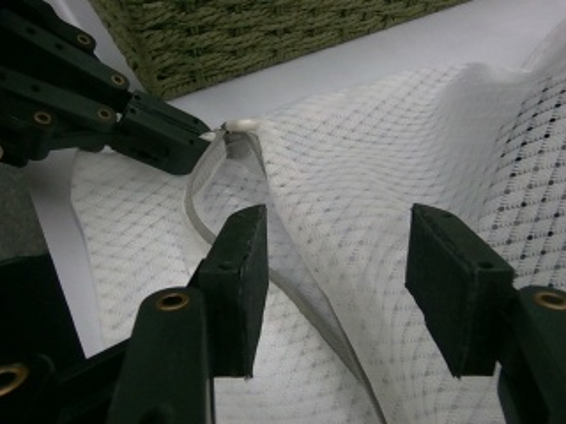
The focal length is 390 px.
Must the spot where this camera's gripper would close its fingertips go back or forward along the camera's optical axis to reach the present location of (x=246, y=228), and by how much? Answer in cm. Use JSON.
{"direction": "back", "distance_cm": 1.9}

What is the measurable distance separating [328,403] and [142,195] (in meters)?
0.131

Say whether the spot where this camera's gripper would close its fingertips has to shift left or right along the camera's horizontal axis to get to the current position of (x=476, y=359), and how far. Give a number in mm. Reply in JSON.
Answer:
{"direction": "right", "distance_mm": 21}

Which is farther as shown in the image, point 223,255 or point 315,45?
point 315,45

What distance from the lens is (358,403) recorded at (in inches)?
5.71

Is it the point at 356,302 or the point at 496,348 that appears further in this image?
the point at 356,302

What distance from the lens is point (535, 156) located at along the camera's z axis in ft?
0.470

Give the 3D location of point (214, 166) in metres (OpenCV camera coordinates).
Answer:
(-0.033, -0.022, 0.190)

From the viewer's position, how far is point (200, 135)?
180 mm

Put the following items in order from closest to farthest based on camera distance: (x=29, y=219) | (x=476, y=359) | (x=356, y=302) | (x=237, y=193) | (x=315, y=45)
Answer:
(x=476, y=359) → (x=356, y=302) → (x=237, y=193) → (x=315, y=45) → (x=29, y=219)

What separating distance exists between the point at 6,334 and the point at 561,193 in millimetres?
321

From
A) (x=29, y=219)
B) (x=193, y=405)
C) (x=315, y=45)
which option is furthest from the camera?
(x=29, y=219)

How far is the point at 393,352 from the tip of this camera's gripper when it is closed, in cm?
6.3

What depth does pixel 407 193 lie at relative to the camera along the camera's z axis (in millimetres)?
189

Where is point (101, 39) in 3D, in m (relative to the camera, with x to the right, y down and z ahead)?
(-0.127, -0.121, 0.276)

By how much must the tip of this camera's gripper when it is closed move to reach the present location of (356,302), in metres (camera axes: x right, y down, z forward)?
(0.013, 0.030, 0.041)

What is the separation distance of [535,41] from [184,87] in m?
0.270

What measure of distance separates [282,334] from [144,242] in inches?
3.09

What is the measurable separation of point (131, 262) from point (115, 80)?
0.080m

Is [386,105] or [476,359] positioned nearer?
[476,359]

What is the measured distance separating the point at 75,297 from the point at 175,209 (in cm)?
5.8

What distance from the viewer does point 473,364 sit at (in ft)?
0.235

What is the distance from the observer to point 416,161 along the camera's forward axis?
20.2 cm

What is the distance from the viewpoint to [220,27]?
22.6cm

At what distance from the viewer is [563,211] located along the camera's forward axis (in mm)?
133

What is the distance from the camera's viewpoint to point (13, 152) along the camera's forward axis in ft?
0.479

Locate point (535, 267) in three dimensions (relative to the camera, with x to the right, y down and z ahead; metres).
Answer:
(0.092, 0.020, 0.135)
